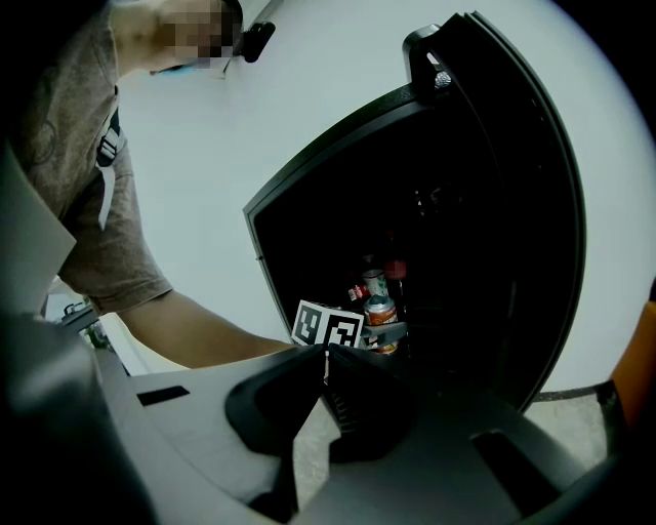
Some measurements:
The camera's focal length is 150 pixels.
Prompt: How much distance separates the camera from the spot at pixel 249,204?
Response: 26.8 centimeters.

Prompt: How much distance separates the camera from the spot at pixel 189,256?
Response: 62.7 centimeters.

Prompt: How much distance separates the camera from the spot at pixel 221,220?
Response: 74.5 centimeters.

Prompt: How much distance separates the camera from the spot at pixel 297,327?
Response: 23.2 centimeters.

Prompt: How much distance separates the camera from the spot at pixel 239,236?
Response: 80.8 centimeters.

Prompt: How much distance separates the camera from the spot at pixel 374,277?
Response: 43.8 centimeters.

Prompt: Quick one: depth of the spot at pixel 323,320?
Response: 19.7 centimeters.

